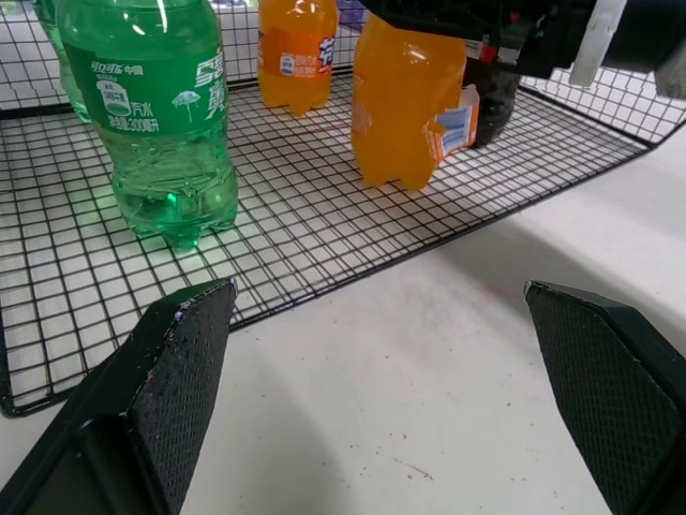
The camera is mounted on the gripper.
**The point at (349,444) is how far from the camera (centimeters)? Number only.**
15.6

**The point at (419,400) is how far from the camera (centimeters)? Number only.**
17.3

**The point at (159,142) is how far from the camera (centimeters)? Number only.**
18.5

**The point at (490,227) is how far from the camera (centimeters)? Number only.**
26.6

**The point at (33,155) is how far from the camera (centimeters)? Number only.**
28.4

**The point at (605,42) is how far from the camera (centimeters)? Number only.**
16.1

